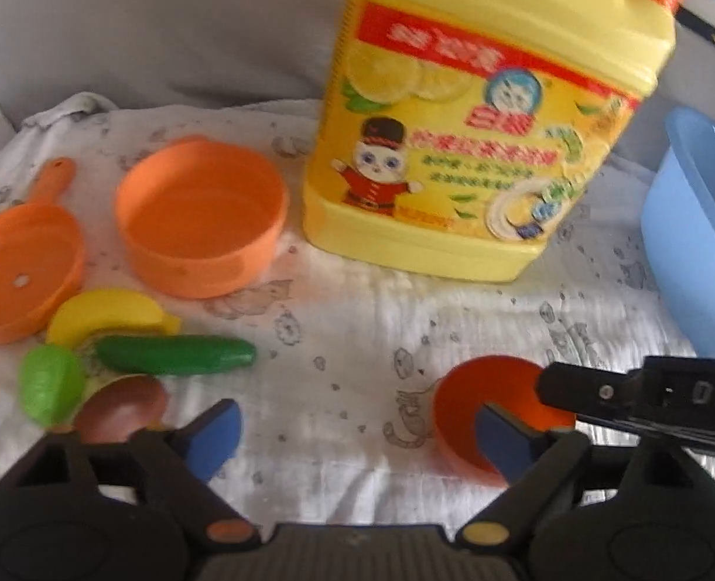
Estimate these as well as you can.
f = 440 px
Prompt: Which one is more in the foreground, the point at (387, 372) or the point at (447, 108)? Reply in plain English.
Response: That would be the point at (447, 108).

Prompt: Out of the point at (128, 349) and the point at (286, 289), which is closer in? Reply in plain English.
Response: The point at (128, 349) is nearer the lens.

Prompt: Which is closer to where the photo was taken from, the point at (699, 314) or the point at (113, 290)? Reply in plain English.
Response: The point at (113, 290).

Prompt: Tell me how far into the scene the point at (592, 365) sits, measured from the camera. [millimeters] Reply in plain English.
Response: Maybe 243 mm.

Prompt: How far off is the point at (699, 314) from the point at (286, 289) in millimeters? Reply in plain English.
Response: Around 303 mm, point to point.

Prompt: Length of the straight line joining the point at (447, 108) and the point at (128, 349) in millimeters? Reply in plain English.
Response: ~176 mm

